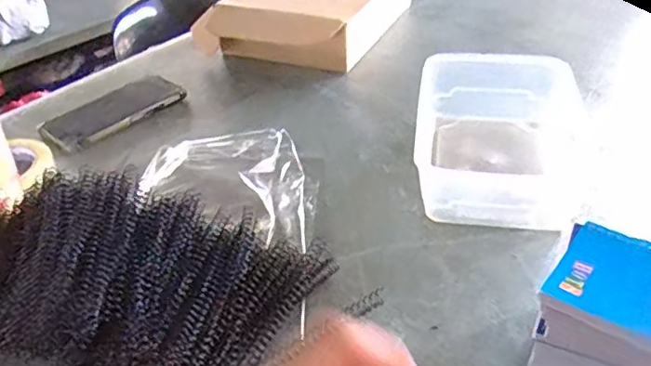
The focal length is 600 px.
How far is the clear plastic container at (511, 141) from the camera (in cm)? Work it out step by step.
Opposite edges: (500, 54), (500, 227)
True size: about 18.0 cm
Size in pixels = 227 - 54 = 173 px
Distance = focal length * true size / size in pixels = 600 * 18.0 / 173 = 62.4 cm
